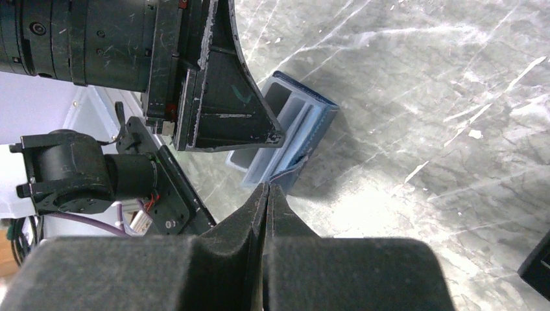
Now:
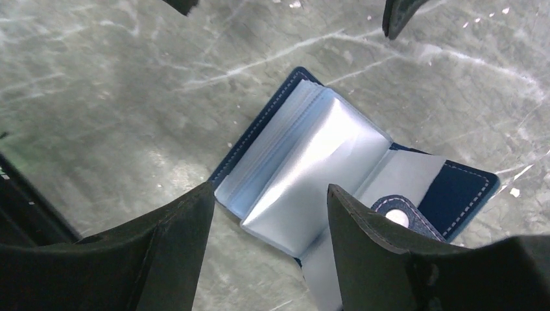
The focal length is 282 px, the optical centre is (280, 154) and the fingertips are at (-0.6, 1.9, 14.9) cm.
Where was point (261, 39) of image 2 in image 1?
[262, 66]
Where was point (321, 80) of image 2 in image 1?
[295, 80]
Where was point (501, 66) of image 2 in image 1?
[432, 26]
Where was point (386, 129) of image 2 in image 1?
[342, 102]
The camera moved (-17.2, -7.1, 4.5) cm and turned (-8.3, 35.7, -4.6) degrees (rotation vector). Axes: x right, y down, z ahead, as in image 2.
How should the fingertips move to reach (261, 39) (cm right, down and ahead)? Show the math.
Match in image 1: (262, 66)
Lens distortion: small
With the camera's turn undone = (262, 66) rotated by (8.3, -35.7, 4.6) degrees = (52, -27)
Parallax in x = 52 − 261 = -209 px
Pixels from centre = 52 − 280 = -228 px
Depth = (focal length × move right − pixels from centre × move ahead) ÷ parallax = (282 × (-17.2) − (-228) × 4.5) ÷ (-209) = (-4850.4 − (-1026)) ÷ (-209) = -3824.4 ÷ (-209) = 18.3 cm
Right of the camera = (x − centre x) × depth ÷ focal length = (261 − 280) × 18.3 ÷ 282 = -1.2 cm
Down from the camera = (y − centre y) × depth ÷ focal length = (39 − 154) × 18.3 ÷ 282 = -7.5 cm
From the fingertips = (right, down, depth) − fingertips = (-1.2, -7.5, 18.3) − (-0.6, 1.9, 14.9) = (-0.6, -9.4, 3.4) cm
Would the fingertips close on that exact spot? no
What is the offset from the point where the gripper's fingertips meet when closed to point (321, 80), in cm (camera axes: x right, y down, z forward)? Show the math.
Match in image 1: (295, 80)
Lens distortion: small
With the camera's turn undone = (295, 80) rotated by (8.3, -35.7, 4.6) degrees = (104, 8)
Parallax in x = 104 − 321 = -217 px
Pixels from centre = 104 − 280 = -176 px
Depth = (focal length × move right − pixels from centre × move ahead) ÷ parallax = (282 × (-17.2) − (-176) × 4.5) ÷ (-217) = (-4850.4 − (-792)) ÷ (-217) = -4058.4 ÷ (-217) = 18.7 cm
Right of the camera = (x − centre x) × depth ÷ focal length = (321 − 280) × 18.7 ÷ 282 = 2.7 cm
Down from the camera = (y − centre y) × depth ÷ focal length = (80 − 154) × 18.7 ÷ 282 = -4.9 cm
From the fingertips = (right, down, depth) − fingertips = (2.7, -4.9, 18.7) − (-0.6, 1.9, 14.9) = (3.3, -6.8, 3.8) cm
Would the fingertips close on that exact spot? no
